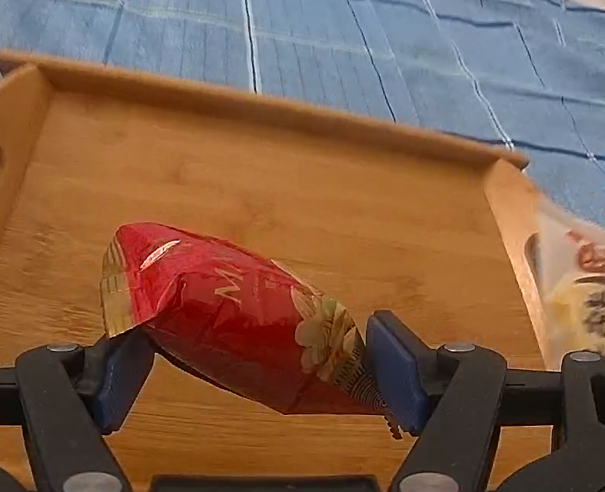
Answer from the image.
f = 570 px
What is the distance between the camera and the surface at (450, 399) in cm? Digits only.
8.7
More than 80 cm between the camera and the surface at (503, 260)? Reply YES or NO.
NO
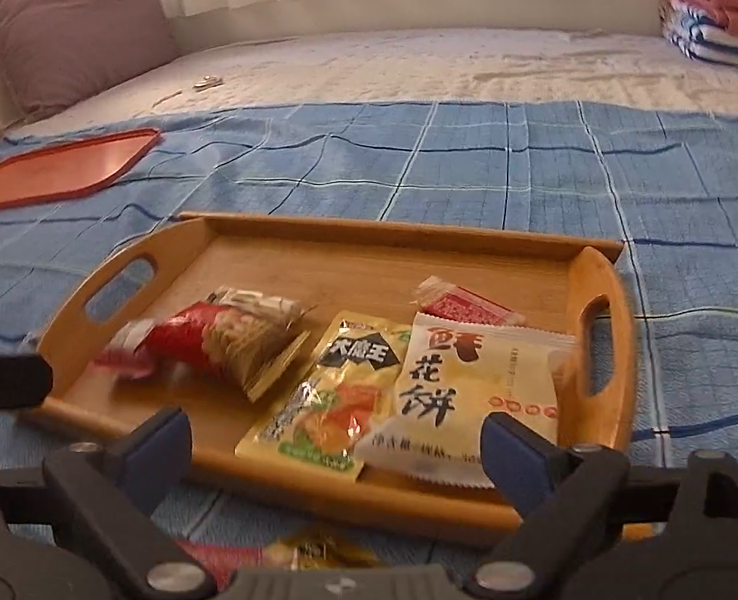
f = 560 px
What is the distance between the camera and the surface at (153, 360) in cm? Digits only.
31.6
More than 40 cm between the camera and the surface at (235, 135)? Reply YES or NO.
YES
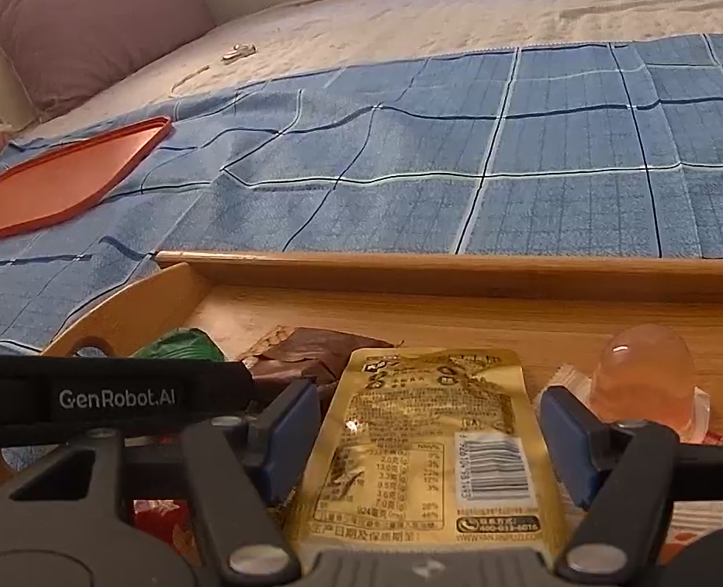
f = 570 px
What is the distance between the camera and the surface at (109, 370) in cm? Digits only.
11.7
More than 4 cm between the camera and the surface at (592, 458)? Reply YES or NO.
YES
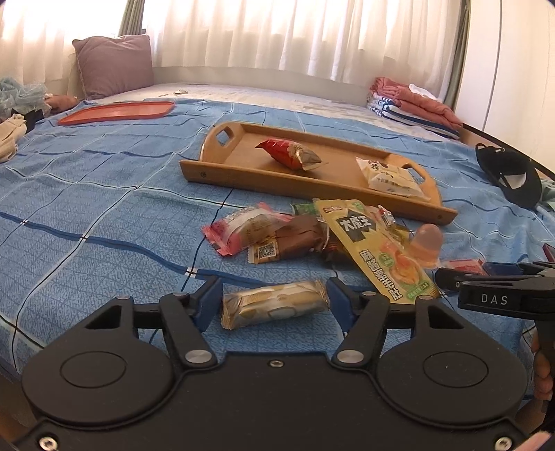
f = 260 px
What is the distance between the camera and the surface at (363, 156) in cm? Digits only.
48.1
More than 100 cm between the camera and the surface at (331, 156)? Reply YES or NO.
NO
